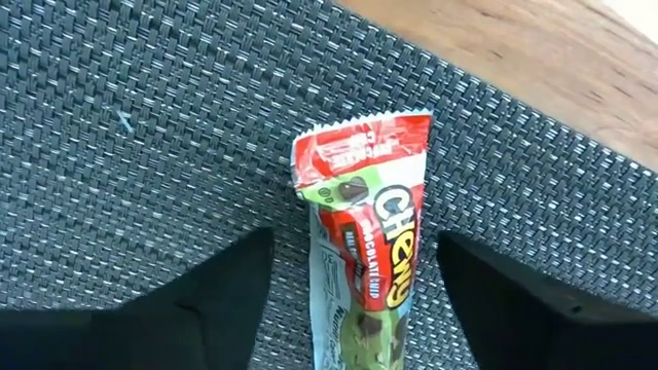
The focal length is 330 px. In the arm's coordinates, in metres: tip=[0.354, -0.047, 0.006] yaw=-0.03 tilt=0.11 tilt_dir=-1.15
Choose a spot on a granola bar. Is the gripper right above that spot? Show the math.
Granola bar: at (366, 247)
Spot straight below the gripper: (362, 246)
Gap right in the image ≈ -0.003 m
Gap up in the image ≈ 0.018 m
Image right, in the arm's axes = (cos(yaw), sin(yaw)) = (cos(-0.03), sin(-0.03)) = (1.000, -0.030)
Image up, in the arm's axes = (-sin(yaw), cos(yaw)) = (0.030, 1.000)
Move = gap right × image right + gap up × image up = -0.003 × (1.000, -0.030) + 0.018 × (0.030, 1.000) = (-0.002, 0.018) m
Target = tip + move = (0.354, -0.047) + (-0.002, 0.018) = (0.352, -0.029) m
Length of the move = √((-0.002)² + 0.018²) = 0.018 m
Lined up (within 0.02 m)? 0.018 < 0.02, so yes
